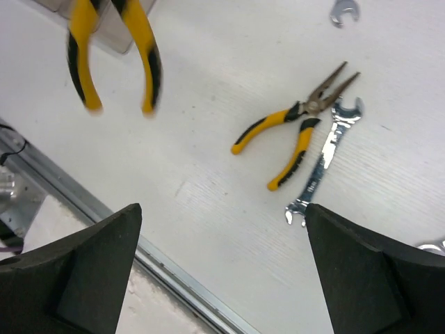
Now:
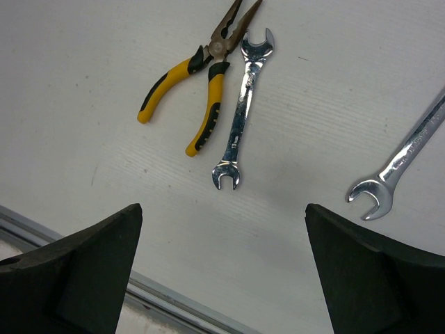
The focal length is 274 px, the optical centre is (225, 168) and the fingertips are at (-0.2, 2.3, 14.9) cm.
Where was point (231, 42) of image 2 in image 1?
[325, 103]
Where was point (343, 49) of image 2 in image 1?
[424, 126]
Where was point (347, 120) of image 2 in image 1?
[418, 188]
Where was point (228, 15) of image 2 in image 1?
[327, 82]
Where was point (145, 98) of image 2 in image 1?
[242, 134]
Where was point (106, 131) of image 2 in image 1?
[200, 154]
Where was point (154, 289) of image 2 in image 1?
[206, 299]
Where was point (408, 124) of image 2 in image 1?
out of view
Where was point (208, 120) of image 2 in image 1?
[294, 163]
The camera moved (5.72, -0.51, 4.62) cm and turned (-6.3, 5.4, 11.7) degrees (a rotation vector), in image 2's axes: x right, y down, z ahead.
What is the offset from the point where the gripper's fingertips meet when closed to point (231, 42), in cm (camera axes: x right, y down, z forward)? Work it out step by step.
Same point in image 1: (325, 103)
Lens distortion: small
Without the rotation = (325, 103) rotated by (6.3, -5.4, -11.7) degrees = (282, 56)
Parallax in x = 282 - 231 = 51 px
Pixels from centre = 282 - 225 = 57 px
Depth = (focal length × move right - pixels from centre × move ahead) / parallax = (274 × 5.72 - 57 × 4.62) / 51 = (1567.28 - 263.34) / 51 = 1303.94 / 51 = 25.6 cm
Right of the camera ≈ 0.5 cm
Down from the camera ≈ -12.0 cm
From the fingertips = (right, down, depth) - fingertips = (0.5, -12.0, 25.6) - (-0.2, 2.3, 14.9) = (0.7, -14.3, 10.7) cm
Would the fingertips close on that exact spot? no
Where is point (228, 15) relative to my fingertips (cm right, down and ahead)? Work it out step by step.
Same point in image 1: (327, 82)
Lens distortion: small
Without the rotation = (327, 82) rotated by (6.3, -5.4, -11.7) degrees = (280, 34)
Parallax in x = 280 - 228 = 52 px
Pixels from centre = 280 - 225 = 55 px
Depth = (focal length × move right - pixels from centre × move ahead) / parallax = (274 × 5.72 - 55 × 4.62) / 52 = (1567.28 - 254.1) / 52 = 1313.18 / 52 = 25.3 cm
Right of the camera = (x - centre x) × depth / focal length = (228 - 225) × 25.3 / 274 = 0.3 cm
Down from the camera = (y - centre y) × depth / focal length = (15 - 168) × 25.3 / 274 = -14.1 cm
From the fingertips = (right, down, depth) - fingertips = (0.3, -14.1, 25.3) - (-0.2, 2.3, 14.9) = (0.5, -16.4, 10.4) cm
Would the fingertips close on that exact spot? no
